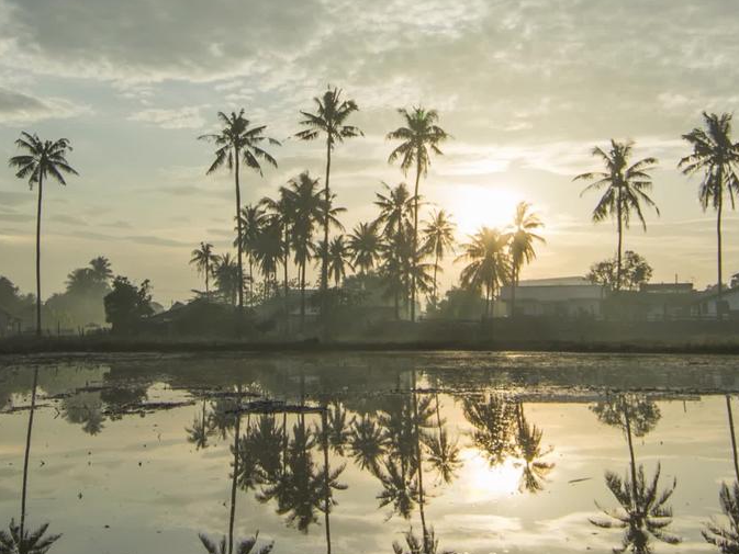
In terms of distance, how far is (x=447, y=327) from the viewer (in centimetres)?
7912

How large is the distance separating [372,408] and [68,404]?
29.6ft

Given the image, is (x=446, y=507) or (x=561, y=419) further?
(x=561, y=419)

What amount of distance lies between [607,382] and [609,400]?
842cm

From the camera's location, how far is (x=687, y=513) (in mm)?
13458

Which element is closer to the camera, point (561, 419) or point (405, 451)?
point (405, 451)

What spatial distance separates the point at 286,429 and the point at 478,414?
6.07 metres

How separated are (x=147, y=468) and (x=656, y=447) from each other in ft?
31.6

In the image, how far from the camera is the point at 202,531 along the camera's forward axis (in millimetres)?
12444

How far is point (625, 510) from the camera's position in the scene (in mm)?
13613

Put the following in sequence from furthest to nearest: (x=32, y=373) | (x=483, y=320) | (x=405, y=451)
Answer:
(x=483, y=320), (x=32, y=373), (x=405, y=451)

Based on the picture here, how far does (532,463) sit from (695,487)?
319cm

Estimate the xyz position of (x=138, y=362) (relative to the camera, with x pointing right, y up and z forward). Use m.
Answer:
(-12.49, -4.56, 52.64)

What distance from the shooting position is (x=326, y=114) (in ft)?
232

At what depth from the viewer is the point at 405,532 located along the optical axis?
12.4m

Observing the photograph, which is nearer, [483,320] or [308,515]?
[308,515]

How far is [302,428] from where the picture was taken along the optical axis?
2259 cm

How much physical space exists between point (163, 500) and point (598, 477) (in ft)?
22.4

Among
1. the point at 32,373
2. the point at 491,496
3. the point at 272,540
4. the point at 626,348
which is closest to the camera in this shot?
the point at 272,540

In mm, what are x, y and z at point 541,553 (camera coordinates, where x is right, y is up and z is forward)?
(1852, -3012, 11370)

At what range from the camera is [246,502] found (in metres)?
14.2

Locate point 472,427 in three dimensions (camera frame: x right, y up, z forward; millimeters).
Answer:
(2293, -3409, 23339)

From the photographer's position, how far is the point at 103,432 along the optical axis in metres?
22.1
